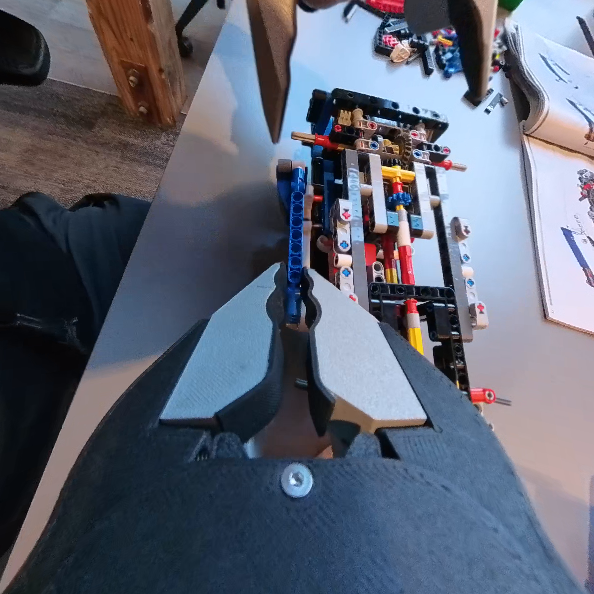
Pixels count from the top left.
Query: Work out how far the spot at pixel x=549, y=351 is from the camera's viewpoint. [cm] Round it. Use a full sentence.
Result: Along the camera's viewing axis, the spot at pixel x=549, y=351 is 23 centimeters out.
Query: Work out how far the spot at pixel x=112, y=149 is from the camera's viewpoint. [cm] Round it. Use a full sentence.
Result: Along the camera's viewing axis, the spot at pixel x=112, y=149 is 99 centimeters out.
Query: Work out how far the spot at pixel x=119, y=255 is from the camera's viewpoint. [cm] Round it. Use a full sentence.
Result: Along the camera's viewing axis, the spot at pixel x=119, y=255 is 29 centimeters out.
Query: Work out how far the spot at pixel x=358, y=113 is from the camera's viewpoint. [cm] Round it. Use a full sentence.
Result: Along the camera's viewing axis, the spot at pixel x=358, y=113 is 18 centimeters out.
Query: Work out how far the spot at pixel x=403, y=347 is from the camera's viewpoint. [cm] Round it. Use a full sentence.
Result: Along the camera's viewing axis, the spot at pixel x=403, y=347 is 9 centimeters out.
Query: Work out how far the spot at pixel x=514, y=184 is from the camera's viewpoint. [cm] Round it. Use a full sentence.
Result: Along the camera's viewing axis, the spot at pixel x=514, y=184 is 30 centimeters out.
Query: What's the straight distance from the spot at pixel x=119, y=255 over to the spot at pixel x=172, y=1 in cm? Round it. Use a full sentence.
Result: The distance of the spot at pixel x=119, y=255 from the spot at pixel x=172, y=1 is about 179 centimeters.
